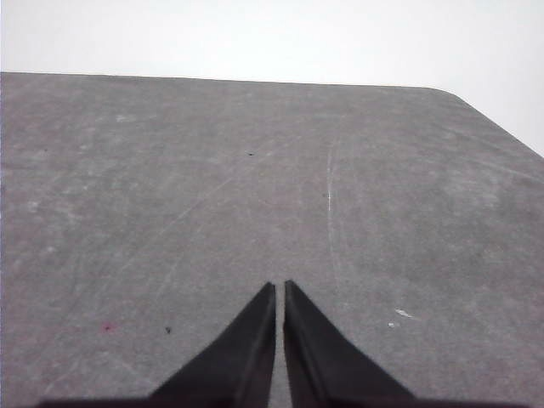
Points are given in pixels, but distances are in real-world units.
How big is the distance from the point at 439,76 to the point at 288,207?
500 mm

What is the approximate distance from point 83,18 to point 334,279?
0.600 metres

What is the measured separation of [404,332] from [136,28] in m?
0.618

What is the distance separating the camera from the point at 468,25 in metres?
0.660

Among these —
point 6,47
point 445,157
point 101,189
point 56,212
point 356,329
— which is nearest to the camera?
point 356,329

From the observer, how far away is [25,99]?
1.819 ft

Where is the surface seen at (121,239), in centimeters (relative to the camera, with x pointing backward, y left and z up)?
(-31.3, 12.8, -2.9)

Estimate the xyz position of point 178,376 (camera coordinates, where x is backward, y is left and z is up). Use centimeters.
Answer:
(-7.3, 1.9, -3.3)

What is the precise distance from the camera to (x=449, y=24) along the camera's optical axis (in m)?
0.658

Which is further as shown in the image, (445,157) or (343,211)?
(445,157)

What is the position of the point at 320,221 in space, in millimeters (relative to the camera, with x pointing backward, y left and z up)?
(-353, -38, -17)

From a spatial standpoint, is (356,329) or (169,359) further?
(356,329)

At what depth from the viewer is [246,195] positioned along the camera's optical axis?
1.248 ft

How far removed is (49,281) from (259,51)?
0.521 meters

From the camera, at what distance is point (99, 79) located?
2.125 feet

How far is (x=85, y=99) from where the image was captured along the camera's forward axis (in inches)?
22.34

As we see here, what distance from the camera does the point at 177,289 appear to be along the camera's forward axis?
0.272m

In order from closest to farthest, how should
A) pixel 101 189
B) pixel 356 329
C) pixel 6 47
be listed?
1. pixel 356 329
2. pixel 101 189
3. pixel 6 47

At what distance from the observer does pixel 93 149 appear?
1.440 feet

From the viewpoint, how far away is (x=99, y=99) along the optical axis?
1.884ft

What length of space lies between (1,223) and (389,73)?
626mm

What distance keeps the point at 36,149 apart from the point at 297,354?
1.466 feet

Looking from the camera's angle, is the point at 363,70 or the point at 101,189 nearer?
the point at 101,189
